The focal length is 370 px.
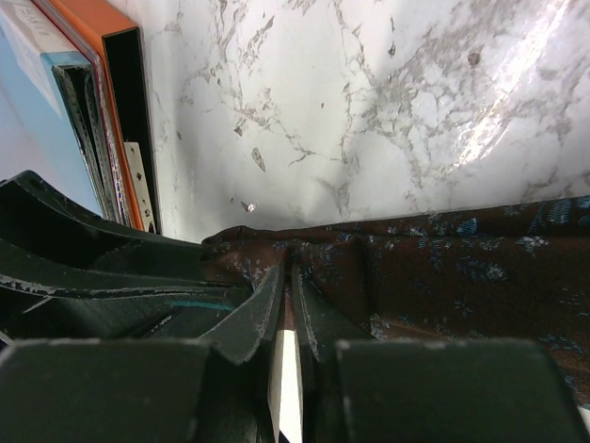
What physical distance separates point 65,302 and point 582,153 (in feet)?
0.56

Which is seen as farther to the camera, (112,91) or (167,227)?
(167,227)

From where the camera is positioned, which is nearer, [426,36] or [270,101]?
[426,36]

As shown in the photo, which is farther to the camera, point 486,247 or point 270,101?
point 270,101

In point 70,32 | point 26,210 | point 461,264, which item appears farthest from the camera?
point 70,32

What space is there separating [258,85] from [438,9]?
75mm

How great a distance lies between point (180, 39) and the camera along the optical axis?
0.17 m

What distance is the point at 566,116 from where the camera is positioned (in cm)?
7.5

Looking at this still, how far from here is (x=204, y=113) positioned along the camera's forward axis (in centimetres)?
18.1

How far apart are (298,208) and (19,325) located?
115 mm

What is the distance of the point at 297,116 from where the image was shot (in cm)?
13.4

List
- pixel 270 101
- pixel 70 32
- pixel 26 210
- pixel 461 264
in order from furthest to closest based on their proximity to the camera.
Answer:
1. pixel 70 32
2. pixel 26 210
3. pixel 270 101
4. pixel 461 264

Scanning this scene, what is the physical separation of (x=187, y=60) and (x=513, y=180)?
0.492ft

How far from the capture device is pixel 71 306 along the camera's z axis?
146mm

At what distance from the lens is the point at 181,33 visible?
169 millimetres

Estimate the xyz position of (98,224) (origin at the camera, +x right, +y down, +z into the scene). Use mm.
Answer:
(-98, 2, 182)

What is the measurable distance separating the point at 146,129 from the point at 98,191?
0.180 feet

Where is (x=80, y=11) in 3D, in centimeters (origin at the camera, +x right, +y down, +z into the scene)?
(-11.9, -11.6, 20.2)

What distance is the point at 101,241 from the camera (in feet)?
0.59

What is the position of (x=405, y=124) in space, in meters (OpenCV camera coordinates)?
(0.031, -0.027, 0.103)

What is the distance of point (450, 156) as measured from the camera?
3.83 inches

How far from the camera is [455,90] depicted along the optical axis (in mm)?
90

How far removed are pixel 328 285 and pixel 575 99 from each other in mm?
78
